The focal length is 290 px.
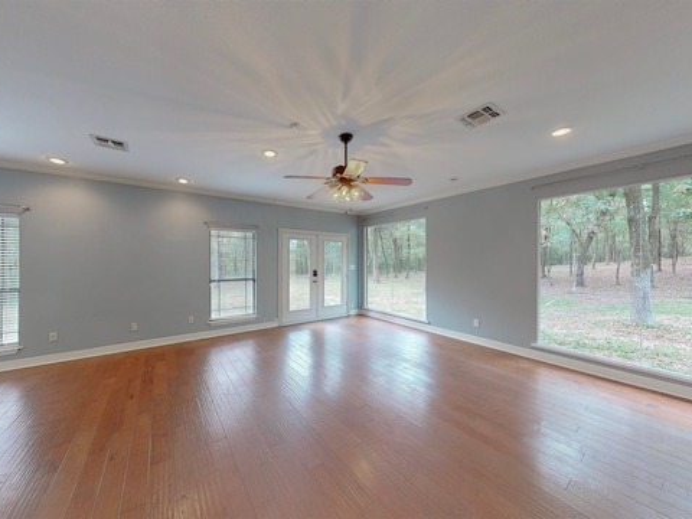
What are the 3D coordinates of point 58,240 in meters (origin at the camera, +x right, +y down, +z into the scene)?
(-3.92, -0.26, 3.61)

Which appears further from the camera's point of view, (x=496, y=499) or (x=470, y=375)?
(x=470, y=375)

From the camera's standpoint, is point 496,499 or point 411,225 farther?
point 411,225

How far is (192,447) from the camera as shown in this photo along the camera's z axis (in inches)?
80.3

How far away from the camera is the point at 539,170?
412cm

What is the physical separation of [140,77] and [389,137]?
2083mm

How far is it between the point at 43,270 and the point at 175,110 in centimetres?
320

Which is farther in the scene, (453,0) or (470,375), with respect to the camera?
(470,375)

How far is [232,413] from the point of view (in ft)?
8.27

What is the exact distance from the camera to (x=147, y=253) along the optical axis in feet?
14.2

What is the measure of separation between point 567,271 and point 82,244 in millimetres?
6633

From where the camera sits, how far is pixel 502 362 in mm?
4041

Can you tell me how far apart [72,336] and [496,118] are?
18.5 feet

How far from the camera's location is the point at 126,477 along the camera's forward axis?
173cm

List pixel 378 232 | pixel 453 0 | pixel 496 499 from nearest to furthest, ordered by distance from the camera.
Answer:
pixel 453 0 < pixel 496 499 < pixel 378 232

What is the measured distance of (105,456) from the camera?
1.90 metres

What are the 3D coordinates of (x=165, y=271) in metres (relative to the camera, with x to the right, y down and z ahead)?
(-2.97, 0.20, 4.47)

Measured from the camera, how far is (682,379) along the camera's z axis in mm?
3174

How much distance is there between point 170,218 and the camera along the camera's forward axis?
14.8 ft

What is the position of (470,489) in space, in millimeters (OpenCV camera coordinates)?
(734, 1388, 1814)

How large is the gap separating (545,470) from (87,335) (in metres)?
5.28

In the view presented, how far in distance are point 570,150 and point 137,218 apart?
5.81 m

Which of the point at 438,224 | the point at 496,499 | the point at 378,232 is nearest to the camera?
the point at 496,499
